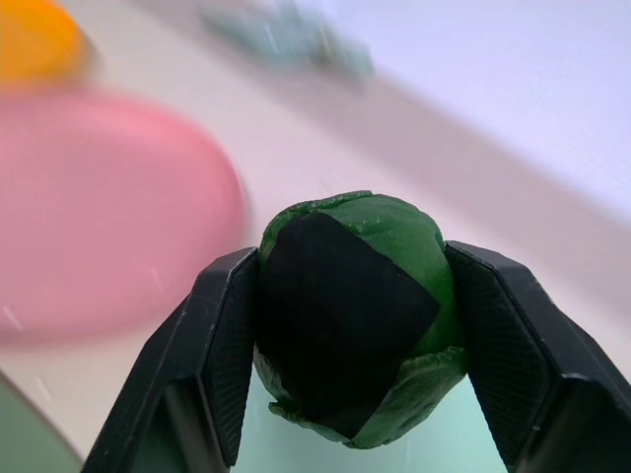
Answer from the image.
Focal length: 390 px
Input: Which of the point at (518,155) and the point at (575,345) is the camera farther from?
Output: point at (518,155)
Input: What's the z-distance of the point at (517,139) from the camera? Measure in cm. No need to be exact.
Output: 49
Input: How far is it from the point at (284,400) over to the point at (575,345)? Measure in cm. No need to be exact.
Output: 6
Input: Depth to the point at (400,341), please. Measure in cm. No need to be exact.
Output: 7
Input: Guess how far the point at (397,253) is from the lens. Measure in cm. No need to be exact.
Output: 8
Input: Range to the point at (334,402)? Measure in cm. No need to be exact.
Output: 8
